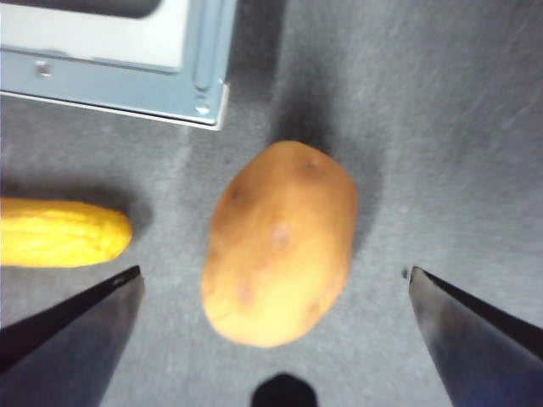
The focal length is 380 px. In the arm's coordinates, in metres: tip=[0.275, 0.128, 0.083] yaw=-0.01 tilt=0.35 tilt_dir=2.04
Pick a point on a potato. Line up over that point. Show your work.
Potato: at (276, 270)
Spot straight below the gripper: (286, 263)
Offset right in the image ≈ -0.004 m
Offset up in the image ≈ -0.003 m
Image right, in the arm's axes = (cos(yaw), sin(yaw)) = (cos(-0.01), sin(-0.01)) = (1.000, -0.010)
Image up, in the arm's axes = (-sin(yaw), cos(yaw)) = (0.010, 1.000)
Move = offset right * image right + offset up * image up = -0.004 * (1.000, -0.010) + (-0.003) * (0.010, 1.000) = (-0.004, -0.003) m
Goal = tip + move = (0.275, 0.128) + (-0.004, -0.003) = (0.271, 0.125) m
Distance to move = sqrt((-0.004)^2 + (-0.003)^2) = 0.005 m
Already lined up (within 0.02 m)? 0.005 < 0.02, so yes
